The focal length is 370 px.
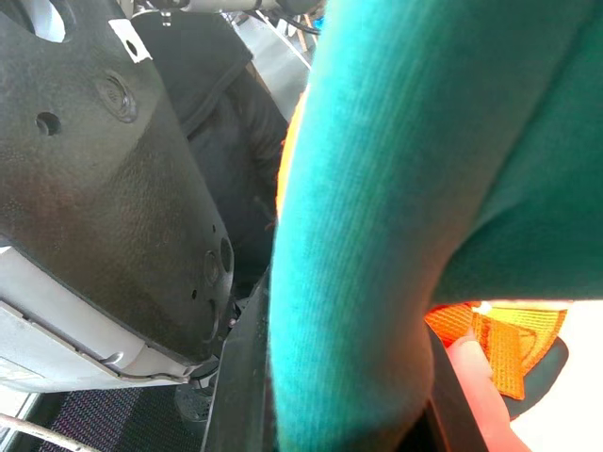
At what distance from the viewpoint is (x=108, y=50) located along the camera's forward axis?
0.607 feet

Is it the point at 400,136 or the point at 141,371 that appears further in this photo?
the point at 141,371

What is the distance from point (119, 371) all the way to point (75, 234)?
0.079 meters

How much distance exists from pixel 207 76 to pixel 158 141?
40.5cm

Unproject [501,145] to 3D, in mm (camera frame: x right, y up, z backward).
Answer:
(32, 12, -57)

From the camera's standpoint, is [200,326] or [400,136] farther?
[200,326]

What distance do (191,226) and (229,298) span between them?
3.00 inches

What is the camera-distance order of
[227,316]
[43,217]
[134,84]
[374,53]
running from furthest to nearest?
[227,316] → [134,84] → [43,217] → [374,53]

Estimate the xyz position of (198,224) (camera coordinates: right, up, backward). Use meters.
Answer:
(-0.064, 0.001, -0.244)

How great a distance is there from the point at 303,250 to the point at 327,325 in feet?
0.043

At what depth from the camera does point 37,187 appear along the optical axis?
14.2 cm

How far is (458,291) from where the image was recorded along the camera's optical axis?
7.2cm

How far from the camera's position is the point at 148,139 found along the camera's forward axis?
201mm

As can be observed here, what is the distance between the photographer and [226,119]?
0.607m

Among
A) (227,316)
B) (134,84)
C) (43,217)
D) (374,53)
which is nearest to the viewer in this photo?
(374,53)

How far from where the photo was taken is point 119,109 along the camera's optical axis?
0.184 metres

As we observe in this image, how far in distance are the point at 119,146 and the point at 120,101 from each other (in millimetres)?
25

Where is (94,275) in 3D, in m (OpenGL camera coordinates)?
(-0.090, -0.022, -0.165)

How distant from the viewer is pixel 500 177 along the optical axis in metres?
0.061

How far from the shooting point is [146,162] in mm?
196

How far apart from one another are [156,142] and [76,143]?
54mm

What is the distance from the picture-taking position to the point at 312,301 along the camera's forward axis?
0.061 meters

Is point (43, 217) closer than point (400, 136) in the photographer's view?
No
